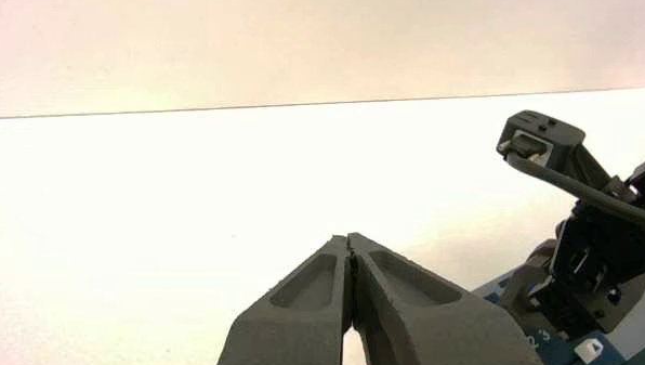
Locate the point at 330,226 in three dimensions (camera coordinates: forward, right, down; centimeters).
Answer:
(55.5, 0.9, 5.2)

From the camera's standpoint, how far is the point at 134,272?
0.483 m

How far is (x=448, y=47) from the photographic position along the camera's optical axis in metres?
0.670

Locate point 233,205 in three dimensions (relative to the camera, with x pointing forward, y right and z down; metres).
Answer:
(0.555, -0.106, 0.027)

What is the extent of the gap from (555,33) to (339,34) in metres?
0.337

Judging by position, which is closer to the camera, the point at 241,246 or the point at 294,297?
the point at 294,297

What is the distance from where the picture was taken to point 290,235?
21.20 inches

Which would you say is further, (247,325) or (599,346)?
(599,346)

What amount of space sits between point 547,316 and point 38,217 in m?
0.503

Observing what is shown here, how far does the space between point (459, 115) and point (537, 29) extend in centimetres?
16.4

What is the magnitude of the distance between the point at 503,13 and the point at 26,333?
2.232 feet

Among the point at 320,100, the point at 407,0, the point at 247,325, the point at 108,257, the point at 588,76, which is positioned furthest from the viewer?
the point at 588,76

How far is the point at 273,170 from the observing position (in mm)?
598

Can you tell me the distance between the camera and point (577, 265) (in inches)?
12.34

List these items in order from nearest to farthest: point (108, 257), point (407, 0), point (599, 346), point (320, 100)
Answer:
1. point (599, 346)
2. point (108, 257)
3. point (407, 0)
4. point (320, 100)

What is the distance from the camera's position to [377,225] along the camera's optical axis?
0.564 m

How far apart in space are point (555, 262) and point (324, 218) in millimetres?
293

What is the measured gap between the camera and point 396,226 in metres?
0.568

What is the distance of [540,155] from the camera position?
0.309m

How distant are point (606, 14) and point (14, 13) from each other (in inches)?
30.83

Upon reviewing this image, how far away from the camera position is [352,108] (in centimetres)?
69.5

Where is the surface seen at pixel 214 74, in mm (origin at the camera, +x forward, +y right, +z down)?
(614, -142, -143)

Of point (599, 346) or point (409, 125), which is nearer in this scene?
point (599, 346)
